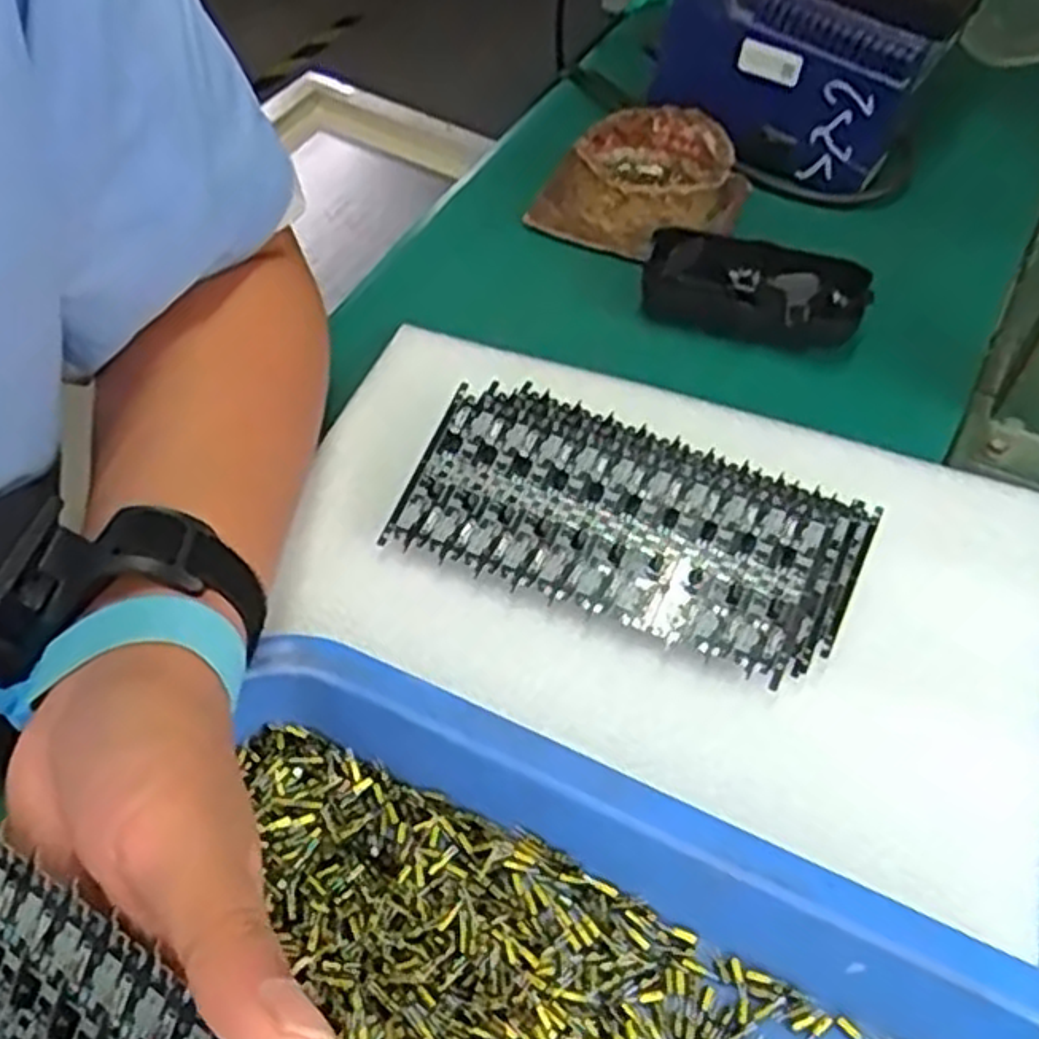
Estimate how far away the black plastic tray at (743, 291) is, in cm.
48.4
